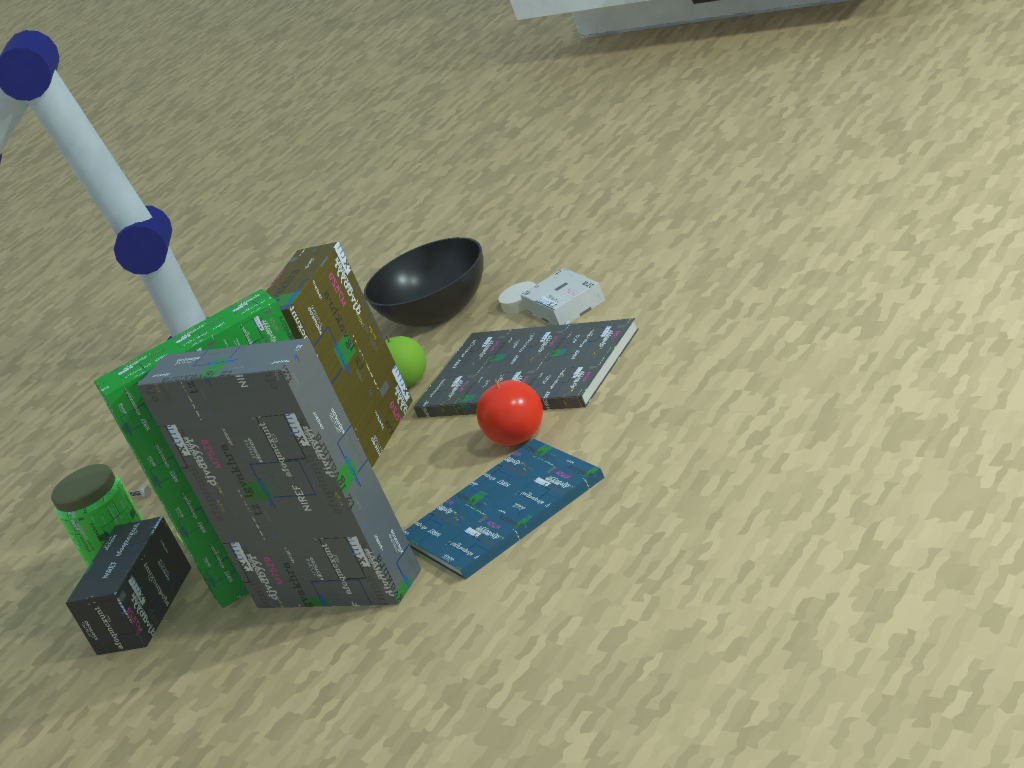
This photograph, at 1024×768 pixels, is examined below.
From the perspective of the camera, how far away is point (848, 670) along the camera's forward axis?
5.147 feet

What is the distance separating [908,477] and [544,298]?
0.668m

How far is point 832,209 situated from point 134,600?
37.34 inches

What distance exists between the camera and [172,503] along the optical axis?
1.965m

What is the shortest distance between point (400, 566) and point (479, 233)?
32.44 inches

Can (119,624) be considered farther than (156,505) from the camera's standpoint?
No

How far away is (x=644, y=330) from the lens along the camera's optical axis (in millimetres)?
2210

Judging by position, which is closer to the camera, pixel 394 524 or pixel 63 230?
pixel 394 524

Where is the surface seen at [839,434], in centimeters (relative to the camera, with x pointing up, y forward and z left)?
(-5.0, 187.3, -32.4)

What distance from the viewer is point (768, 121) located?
2594 millimetres

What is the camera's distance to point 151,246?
98.84 inches

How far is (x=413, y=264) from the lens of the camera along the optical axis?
8.237 feet

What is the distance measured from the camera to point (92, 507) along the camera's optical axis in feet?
6.949

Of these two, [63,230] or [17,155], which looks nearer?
[63,230]

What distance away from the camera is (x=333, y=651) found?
73.91 inches

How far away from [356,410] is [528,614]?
441 millimetres

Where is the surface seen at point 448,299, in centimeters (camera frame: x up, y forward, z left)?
(10.6, 237.8, 8.0)
